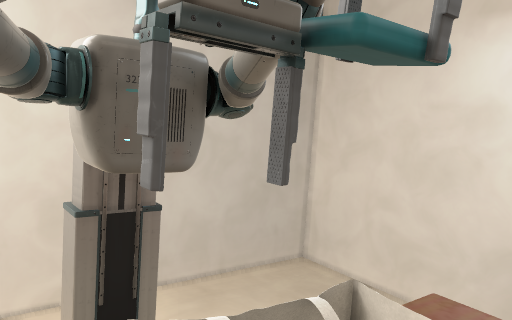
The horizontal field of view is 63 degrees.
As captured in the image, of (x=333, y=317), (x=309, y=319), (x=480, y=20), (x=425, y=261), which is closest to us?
(x=333, y=317)

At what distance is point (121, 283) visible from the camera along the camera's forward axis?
44.89 inches

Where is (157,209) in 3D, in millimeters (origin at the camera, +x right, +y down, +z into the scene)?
(-280, 141, 1178)

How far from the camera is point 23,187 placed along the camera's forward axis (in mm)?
2300

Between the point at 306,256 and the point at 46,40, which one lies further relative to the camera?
the point at 306,256

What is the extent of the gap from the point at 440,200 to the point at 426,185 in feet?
0.45

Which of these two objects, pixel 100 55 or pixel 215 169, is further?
pixel 215 169

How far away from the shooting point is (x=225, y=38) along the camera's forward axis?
34.7 cm

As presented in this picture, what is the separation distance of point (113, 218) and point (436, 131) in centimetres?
232.1

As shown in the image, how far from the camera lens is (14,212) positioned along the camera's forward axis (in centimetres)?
228.7

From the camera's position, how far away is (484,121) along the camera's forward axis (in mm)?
2526

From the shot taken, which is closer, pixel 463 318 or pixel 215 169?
pixel 463 318

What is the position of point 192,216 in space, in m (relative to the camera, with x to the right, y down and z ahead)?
(-0.459, 0.408, 2.994)

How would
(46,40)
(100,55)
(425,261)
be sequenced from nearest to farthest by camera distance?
(100,55)
(46,40)
(425,261)

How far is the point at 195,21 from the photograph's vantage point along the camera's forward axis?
1.070 ft

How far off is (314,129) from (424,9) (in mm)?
1280

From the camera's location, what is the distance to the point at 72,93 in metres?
0.85

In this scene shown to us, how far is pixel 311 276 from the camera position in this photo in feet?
10.79

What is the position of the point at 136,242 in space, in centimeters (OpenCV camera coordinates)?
(-33.1, 22.9, 115.0)

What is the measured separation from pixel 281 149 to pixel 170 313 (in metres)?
2.35

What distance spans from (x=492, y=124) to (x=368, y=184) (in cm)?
98.1

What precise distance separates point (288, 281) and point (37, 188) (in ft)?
6.07

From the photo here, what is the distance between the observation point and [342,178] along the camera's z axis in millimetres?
3394
